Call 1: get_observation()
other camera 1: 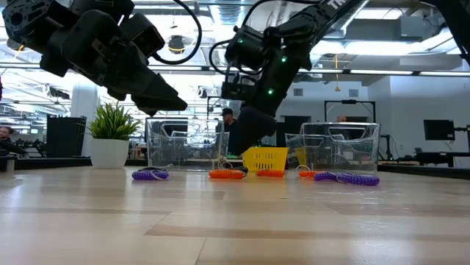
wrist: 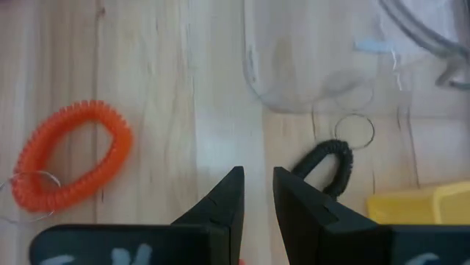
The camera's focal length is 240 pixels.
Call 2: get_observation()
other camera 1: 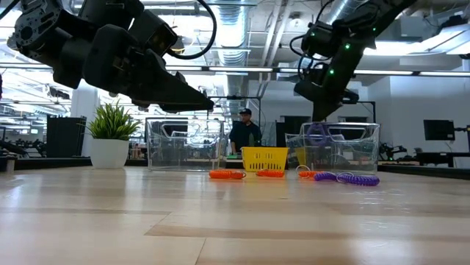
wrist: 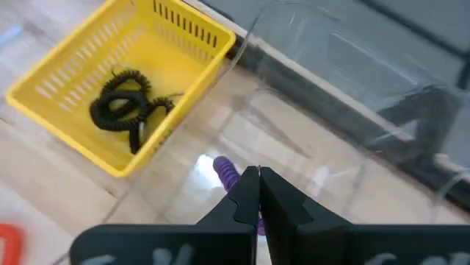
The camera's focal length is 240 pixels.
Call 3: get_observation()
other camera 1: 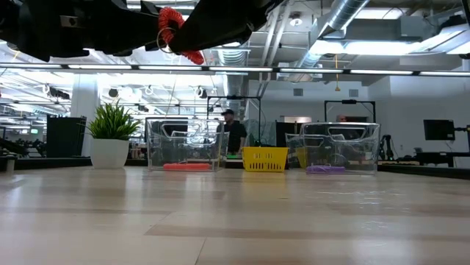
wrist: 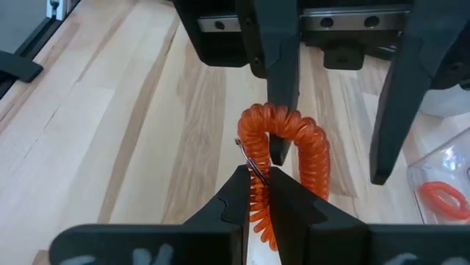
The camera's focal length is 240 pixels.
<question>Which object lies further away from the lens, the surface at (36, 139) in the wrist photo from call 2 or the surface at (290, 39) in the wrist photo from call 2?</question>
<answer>the surface at (290, 39) in the wrist photo from call 2</answer>
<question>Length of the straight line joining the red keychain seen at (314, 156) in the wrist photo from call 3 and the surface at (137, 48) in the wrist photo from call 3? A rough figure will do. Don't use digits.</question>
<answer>twelve inches</answer>
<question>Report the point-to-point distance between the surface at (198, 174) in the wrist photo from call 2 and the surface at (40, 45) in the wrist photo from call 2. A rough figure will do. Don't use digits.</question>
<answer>nine inches</answer>
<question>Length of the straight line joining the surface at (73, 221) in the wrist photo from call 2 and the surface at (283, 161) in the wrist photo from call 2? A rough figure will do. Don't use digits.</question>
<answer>eight inches</answer>
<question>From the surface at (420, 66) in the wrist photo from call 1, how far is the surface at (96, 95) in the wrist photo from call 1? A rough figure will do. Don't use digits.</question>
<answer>ten inches</answer>
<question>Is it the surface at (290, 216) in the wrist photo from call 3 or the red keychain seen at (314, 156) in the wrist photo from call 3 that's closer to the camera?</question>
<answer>the surface at (290, 216) in the wrist photo from call 3</answer>
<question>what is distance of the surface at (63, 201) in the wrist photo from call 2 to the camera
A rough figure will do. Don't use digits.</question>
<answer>eight inches</answer>
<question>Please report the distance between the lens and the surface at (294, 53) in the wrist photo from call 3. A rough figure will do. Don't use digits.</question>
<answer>four inches</answer>
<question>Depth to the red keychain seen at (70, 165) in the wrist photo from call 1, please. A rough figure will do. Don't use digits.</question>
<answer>five inches</answer>
